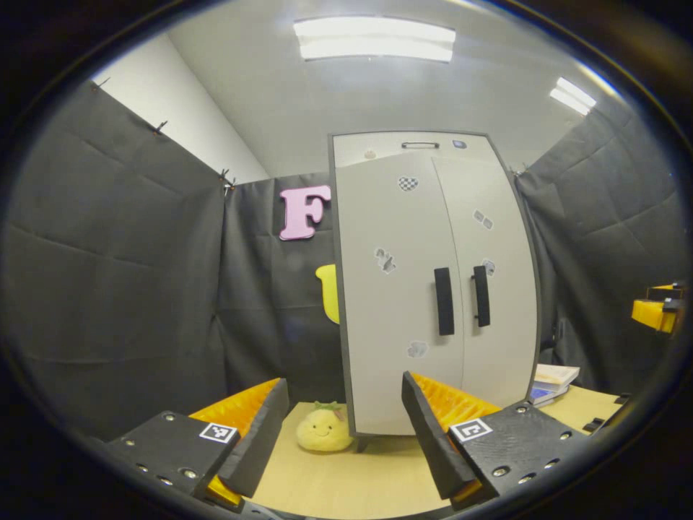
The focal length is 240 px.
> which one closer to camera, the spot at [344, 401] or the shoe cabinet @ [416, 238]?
the shoe cabinet @ [416, 238]
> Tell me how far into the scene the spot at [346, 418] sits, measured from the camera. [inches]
21.4 in
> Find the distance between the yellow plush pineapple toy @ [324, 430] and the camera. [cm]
49.4 cm
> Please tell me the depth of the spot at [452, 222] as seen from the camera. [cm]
52.6 cm
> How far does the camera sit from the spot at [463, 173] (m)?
0.557 m
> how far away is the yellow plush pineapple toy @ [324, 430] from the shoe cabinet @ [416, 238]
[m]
0.657 m
